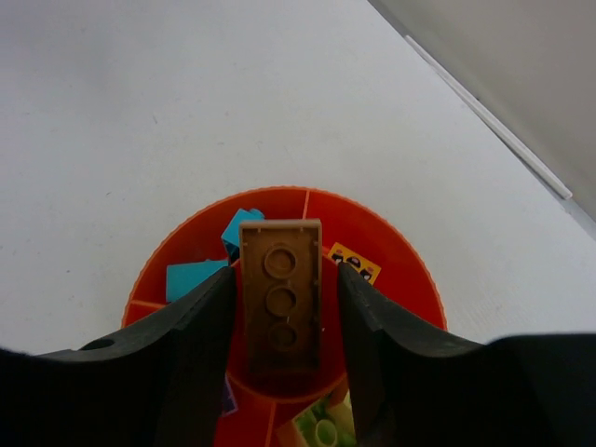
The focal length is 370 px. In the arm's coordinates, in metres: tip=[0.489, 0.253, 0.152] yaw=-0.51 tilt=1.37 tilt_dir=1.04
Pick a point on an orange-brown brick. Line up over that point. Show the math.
Orange-brown brick: pixel (280, 302)
Where the gripper would land: (287, 273)
Error right in the image: about -0.002 m
Error up in the image: about -0.015 m
Image right, in the arm's axes = (cos(yaw), sin(yaw)) = (cos(-0.51), sin(-0.51)) = (0.873, -0.488)
Image up, in the arm's axes = (-sin(yaw), cos(yaw)) = (0.488, 0.873)
Move = error right * image right + error up * image up = -0.002 * (0.873, -0.488) + (-0.015) * (0.488, 0.873) = (-0.009, -0.012) m
Target = tip + move = (0.489, 0.253) + (-0.009, -0.012) = (0.480, 0.241) m
Distance to move = sqrt((-0.009)^2 + (-0.012)^2) = 0.015 m
Lined up before moving (within 0.02 m)? 0.015 < 0.02, so yes
